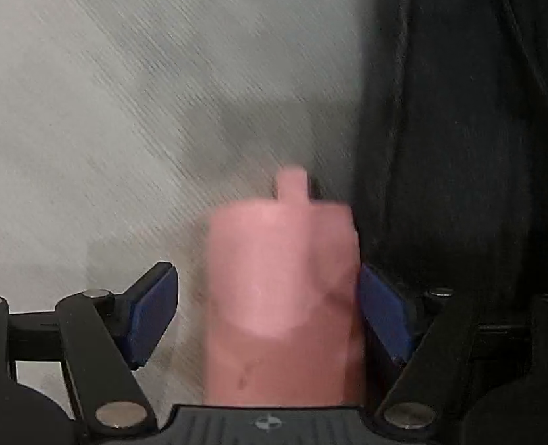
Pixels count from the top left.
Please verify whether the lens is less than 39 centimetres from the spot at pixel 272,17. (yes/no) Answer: Yes
